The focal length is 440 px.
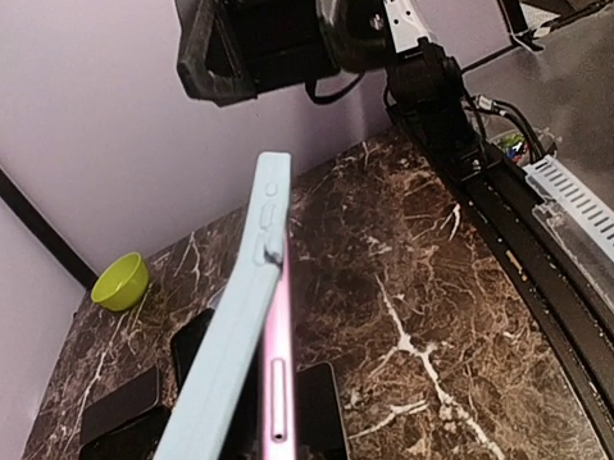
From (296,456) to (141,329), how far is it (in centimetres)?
60.5

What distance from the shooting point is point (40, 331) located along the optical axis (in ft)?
2.350

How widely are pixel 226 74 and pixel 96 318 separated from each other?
0.666 m

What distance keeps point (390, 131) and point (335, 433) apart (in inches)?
19.58

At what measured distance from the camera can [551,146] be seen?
46.7 cm

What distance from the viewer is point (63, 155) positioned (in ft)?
2.484

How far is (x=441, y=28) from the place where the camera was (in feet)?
2.279

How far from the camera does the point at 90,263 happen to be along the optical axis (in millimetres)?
907

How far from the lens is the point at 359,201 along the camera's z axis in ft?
1.932

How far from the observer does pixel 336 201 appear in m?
0.619

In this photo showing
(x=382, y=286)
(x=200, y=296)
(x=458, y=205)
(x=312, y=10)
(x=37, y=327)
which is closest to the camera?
(x=312, y=10)

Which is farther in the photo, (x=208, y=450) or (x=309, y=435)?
(x=309, y=435)

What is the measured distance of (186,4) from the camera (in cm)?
18.3

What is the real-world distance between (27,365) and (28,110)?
1.565 feet

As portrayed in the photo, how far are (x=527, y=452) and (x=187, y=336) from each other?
1.341ft

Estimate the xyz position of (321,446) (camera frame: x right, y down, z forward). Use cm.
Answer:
(1.4, 17.7, 33.2)

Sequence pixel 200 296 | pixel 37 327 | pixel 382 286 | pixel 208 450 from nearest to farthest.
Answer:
pixel 208 450 → pixel 382 286 → pixel 200 296 → pixel 37 327

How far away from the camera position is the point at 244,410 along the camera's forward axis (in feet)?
0.274

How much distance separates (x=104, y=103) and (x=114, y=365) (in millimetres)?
457

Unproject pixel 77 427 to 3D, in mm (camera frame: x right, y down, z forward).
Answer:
(-313, 274, 507)

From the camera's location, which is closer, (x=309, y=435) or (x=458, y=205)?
(x=309, y=435)

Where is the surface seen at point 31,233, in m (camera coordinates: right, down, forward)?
(-0.582, 0.006, 0.806)

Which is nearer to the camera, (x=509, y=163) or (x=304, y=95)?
(x=509, y=163)
